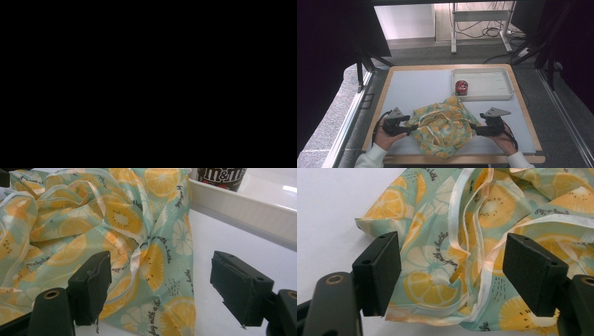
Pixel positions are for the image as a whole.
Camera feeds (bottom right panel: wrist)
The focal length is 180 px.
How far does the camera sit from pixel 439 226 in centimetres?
12.9

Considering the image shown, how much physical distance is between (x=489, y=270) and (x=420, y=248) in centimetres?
5.0

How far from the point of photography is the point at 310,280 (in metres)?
0.146

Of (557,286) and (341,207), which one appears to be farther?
(341,207)

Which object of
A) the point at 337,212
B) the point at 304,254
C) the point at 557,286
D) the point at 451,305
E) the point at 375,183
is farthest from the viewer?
the point at 375,183

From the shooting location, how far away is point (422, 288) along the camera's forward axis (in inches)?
4.52

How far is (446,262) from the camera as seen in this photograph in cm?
12.3

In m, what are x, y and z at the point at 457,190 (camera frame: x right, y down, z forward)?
(0.009, -0.046, 0.135)

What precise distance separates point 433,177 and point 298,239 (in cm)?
13.7

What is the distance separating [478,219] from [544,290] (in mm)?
108

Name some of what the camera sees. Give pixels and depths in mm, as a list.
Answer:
- pale ribbon (456, 204): 132 mm

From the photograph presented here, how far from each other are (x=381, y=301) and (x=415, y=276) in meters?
0.034

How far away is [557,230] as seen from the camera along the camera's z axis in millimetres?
144

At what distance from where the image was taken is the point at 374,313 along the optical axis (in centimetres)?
7.9

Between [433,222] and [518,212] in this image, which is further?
[518,212]

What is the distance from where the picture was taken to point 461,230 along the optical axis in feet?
0.462

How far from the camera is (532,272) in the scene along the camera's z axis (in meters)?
0.083

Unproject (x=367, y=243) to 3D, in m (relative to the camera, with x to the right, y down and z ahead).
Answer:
(-0.074, -0.008, 0.169)
